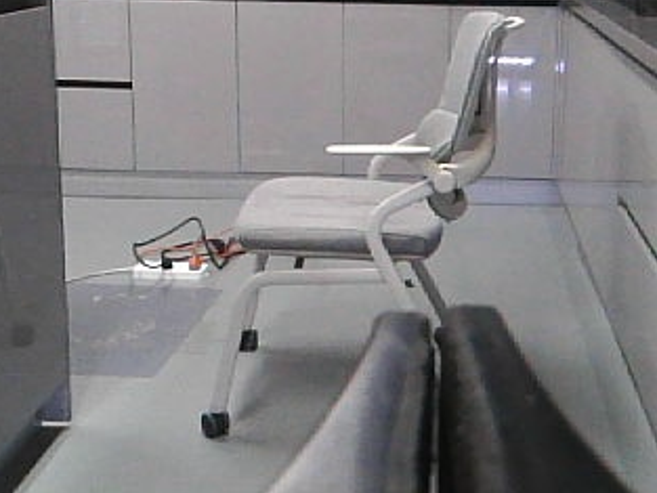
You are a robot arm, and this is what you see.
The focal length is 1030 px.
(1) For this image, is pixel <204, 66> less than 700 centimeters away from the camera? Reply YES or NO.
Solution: YES
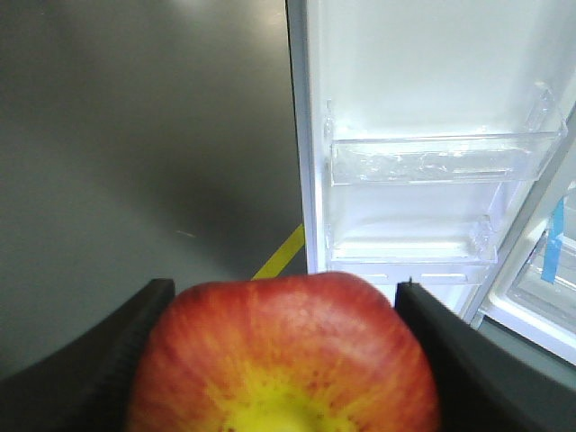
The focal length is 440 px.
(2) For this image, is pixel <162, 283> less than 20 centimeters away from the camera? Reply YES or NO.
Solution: YES
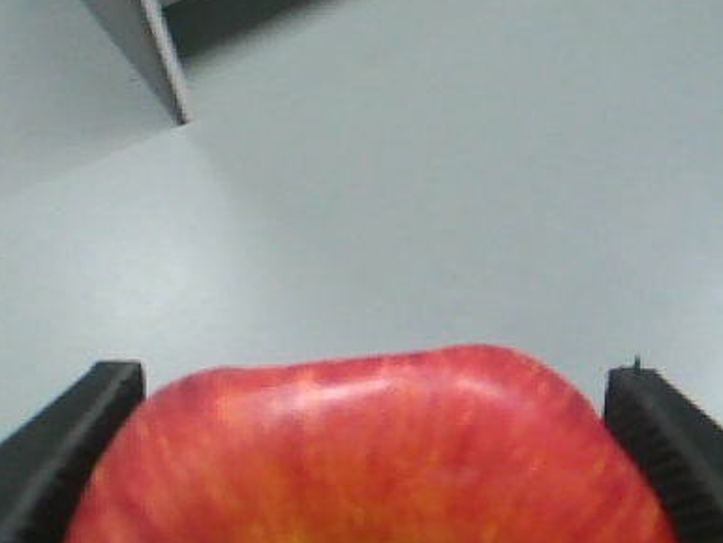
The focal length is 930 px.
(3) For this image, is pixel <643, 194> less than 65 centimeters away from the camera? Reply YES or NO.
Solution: NO
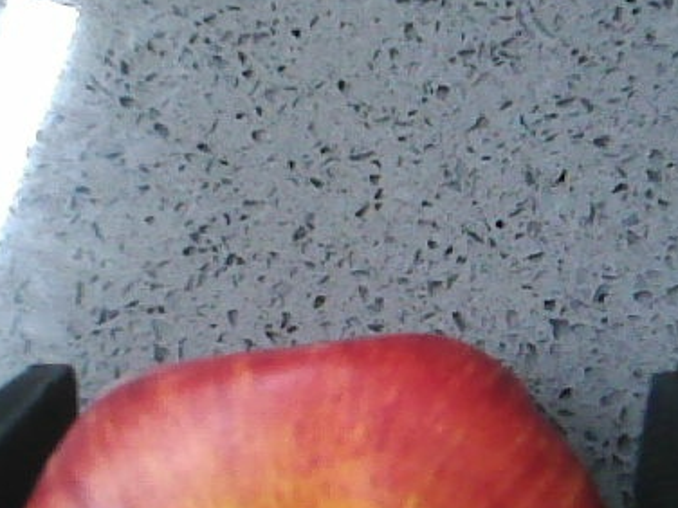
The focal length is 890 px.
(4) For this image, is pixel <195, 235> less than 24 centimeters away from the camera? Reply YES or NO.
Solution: YES
